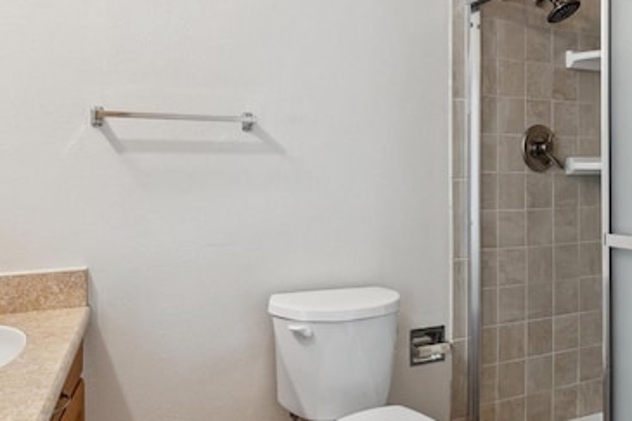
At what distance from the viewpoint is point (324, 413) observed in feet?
5.04

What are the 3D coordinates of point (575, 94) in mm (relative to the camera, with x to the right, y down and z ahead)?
(1107, -503, 2116)

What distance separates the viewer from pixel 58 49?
4.36 feet

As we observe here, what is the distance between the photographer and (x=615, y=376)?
4.65 ft

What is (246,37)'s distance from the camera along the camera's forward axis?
1541 millimetres

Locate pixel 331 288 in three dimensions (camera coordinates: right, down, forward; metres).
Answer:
(0.05, 0.26, 1.70)

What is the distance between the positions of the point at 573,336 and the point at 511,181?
2.47 ft

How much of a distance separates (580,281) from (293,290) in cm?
133

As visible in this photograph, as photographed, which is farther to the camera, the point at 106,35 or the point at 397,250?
the point at 397,250

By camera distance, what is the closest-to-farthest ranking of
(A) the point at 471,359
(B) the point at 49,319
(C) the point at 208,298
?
(B) the point at 49,319 → (C) the point at 208,298 → (A) the point at 471,359

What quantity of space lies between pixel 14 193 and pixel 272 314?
83 centimetres

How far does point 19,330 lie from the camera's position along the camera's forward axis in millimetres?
1188

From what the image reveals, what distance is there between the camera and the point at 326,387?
1514mm

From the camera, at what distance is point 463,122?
1.90m

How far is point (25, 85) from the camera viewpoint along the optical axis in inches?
51.3

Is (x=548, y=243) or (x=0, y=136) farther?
(x=548, y=243)

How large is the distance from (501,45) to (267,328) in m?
1.42

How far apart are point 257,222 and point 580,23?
1.62 m

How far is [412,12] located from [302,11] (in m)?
0.45

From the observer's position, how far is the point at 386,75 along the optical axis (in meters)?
1.76

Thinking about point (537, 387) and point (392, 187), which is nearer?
point (392, 187)

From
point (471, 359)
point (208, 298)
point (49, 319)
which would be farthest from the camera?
point (471, 359)

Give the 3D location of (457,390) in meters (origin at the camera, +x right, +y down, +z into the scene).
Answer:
(0.54, 0.69, 1.96)
